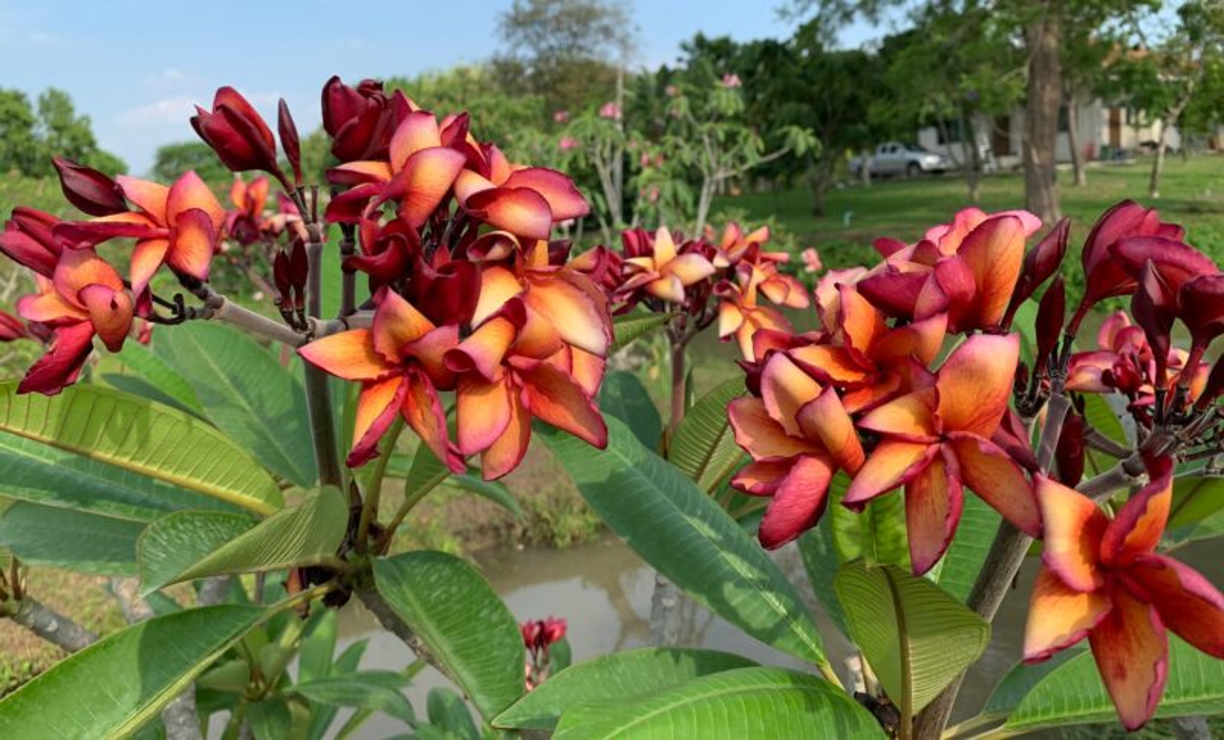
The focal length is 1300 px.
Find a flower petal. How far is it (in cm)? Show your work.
Pixel: (1131, 658)
Edges: (1123, 589), (1140, 727)
Size in the image = √((1140 - 1123)² + (727 - 589)²) = 139 px
Actual size ≈ 5.4 cm
Distance from the camera = focal length · actual size / size in the image = 1300 · 5.4 / 139 = 50.5 cm
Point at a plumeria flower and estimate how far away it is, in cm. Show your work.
Pixel: (947, 448)
Edges: (914, 571), (990, 335)
Size in the image = √((990 - 914)² + (571 - 335)²) = 248 px
Actual size ≈ 9.9 cm
Distance from the camera = focal length · actual size / size in the image = 1300 · 9.9 / 248 = 51.9 cm
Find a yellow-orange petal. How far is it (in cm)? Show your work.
Pixel: (932, 511)
Edges: (921, 574), (943, 451)
Size in the image = √((943 - 921)² + (574 - 451)²) = 125 px
Actual size ≈ 5.0 cm
Distance from the camera = focal length · actual size / size in the image = 1300 · 5.0 / 125 = 52.0 cm
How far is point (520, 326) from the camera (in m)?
0.586
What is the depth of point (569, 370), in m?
0.617
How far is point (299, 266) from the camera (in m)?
0.691
